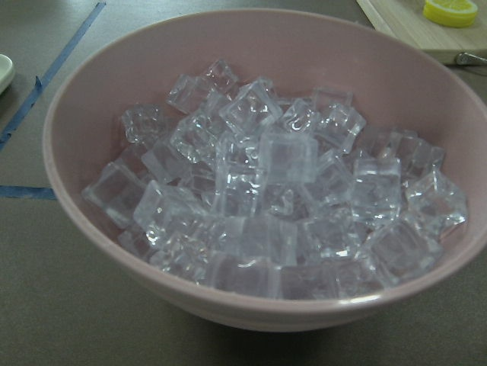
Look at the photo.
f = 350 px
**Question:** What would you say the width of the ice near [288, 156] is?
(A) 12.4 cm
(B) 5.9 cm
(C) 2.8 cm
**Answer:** C

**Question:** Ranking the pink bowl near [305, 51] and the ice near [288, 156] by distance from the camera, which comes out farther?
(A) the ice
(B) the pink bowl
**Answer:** B

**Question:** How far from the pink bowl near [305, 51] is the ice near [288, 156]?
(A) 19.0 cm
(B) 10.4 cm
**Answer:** B

